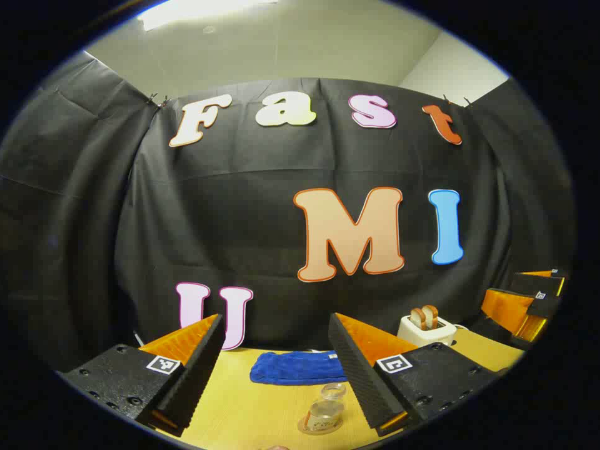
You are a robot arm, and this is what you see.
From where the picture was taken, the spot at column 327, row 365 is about 43.1cm away.
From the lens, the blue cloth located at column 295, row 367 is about 42.0cm away.
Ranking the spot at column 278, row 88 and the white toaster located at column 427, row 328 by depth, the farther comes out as the spot at column 278, row 88.
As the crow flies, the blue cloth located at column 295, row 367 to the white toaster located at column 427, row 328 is 38.1cm.
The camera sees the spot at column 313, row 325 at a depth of 57.2cm.
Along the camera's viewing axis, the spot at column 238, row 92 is 75.4cm out.
